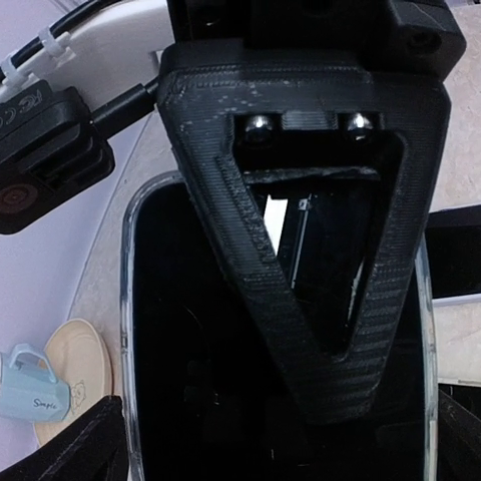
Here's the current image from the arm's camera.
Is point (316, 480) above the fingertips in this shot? No.
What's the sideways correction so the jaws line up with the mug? Close to 0.293m to the left.
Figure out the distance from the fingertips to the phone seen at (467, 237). About 0.210m from the phone seen at (467, 237).
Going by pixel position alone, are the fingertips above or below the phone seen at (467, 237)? The fingertips appear below the phone seen at (467, 237) in the picture.
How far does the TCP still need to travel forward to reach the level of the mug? The mug is 0.154m ahead.
